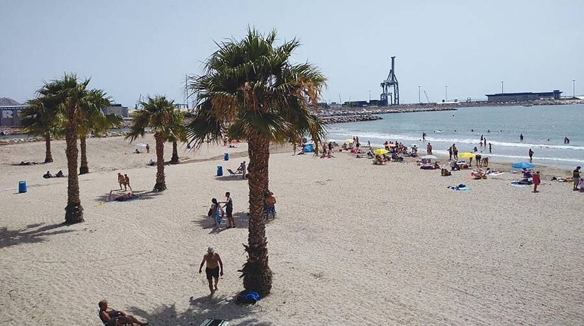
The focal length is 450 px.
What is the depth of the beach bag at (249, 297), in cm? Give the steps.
Endpoints: (238, 297), (260, 297)
Actual span ≈ 39.4 cm
Span in the image = 260 - 238 = 22 px
Depth = focal length × actual span / span in the image = 450 × 39.4 / 22 = 805.9 cm
